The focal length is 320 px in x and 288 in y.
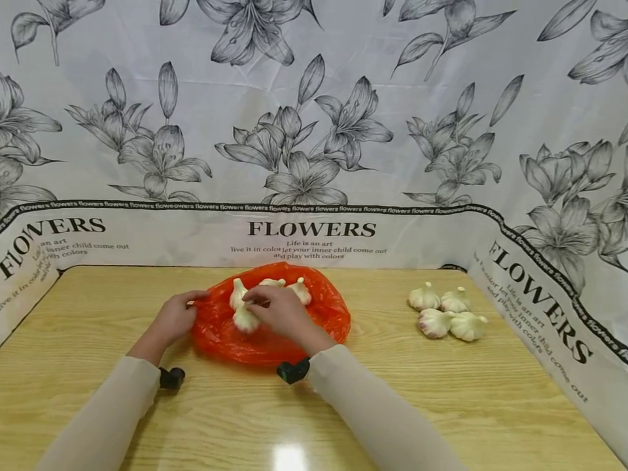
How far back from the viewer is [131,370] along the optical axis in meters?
0.408

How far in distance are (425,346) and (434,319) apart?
0.061 meters

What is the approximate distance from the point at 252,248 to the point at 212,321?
9.07 inches

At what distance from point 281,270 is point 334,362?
0.970ft

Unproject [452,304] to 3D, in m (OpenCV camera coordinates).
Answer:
(0.288, 0.161, 0.697)

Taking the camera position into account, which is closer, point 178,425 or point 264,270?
point 178,425

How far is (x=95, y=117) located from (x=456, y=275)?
2.908 feet

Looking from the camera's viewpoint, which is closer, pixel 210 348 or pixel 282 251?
pixel 210 348

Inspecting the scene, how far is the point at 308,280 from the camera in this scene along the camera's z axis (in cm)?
68.3

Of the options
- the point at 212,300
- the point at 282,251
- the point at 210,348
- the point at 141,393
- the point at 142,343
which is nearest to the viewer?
the point at 141,393

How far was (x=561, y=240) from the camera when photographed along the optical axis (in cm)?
59.8

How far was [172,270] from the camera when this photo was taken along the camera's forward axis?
744mm

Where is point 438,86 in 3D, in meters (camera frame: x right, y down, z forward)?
(0.215, -0.290, 0.580)

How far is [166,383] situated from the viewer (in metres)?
0.494

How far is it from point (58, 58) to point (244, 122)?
0.315 metres

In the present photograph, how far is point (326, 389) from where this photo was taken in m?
0.439

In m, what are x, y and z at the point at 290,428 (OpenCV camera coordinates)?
(-0.037, 0.324, 0.476)

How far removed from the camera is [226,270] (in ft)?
2.501

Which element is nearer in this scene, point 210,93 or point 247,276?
point 210,93

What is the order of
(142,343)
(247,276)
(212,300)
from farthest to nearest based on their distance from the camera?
(247,276), (212,300), (142,343)

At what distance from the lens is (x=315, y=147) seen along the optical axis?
0.627m

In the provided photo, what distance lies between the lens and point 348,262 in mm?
810

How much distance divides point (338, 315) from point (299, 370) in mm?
168
